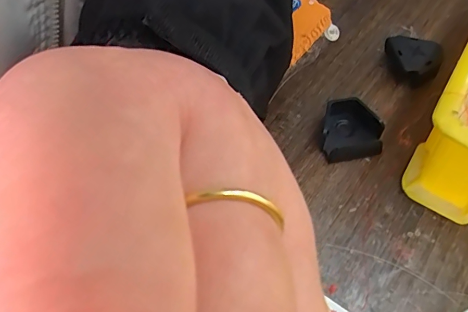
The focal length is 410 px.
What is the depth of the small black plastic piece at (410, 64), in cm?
30.1
